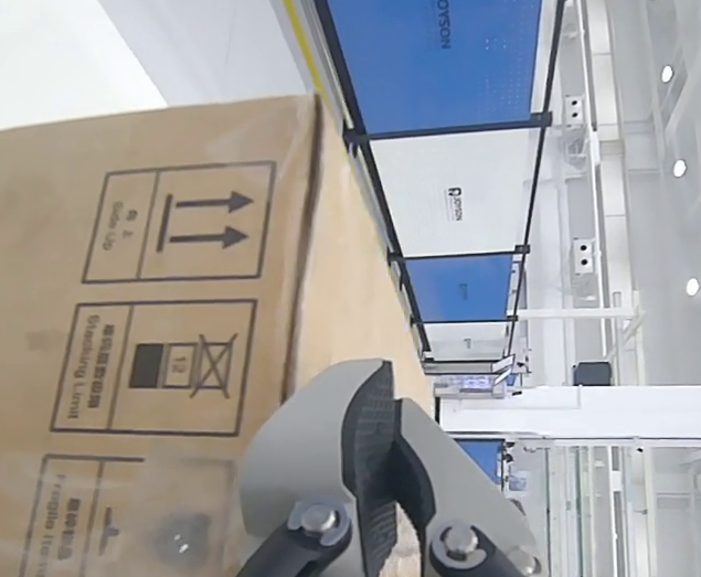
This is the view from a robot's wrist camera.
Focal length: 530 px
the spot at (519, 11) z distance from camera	244 cm
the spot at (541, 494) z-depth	895 cm
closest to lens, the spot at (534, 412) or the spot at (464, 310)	the spot at (464, 310)
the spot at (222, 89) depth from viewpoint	180 cm
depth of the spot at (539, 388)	735 cm
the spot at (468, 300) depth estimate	486 cm
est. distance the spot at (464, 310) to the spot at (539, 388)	304 cm
